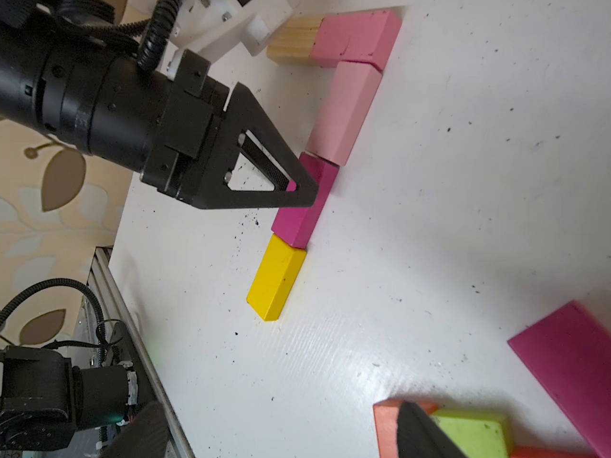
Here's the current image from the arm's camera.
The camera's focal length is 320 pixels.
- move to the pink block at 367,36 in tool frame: 5.5 centimeters to the right / 10.6 centimeters up / 17.4 centimeters forward.
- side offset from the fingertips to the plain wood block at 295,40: 1.2 centimeters to the right.
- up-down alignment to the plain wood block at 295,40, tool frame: 10.7 centimeters up.
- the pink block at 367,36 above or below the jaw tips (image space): Above.
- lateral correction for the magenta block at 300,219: Right.
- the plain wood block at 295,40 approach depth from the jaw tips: 23.1 centimeters.
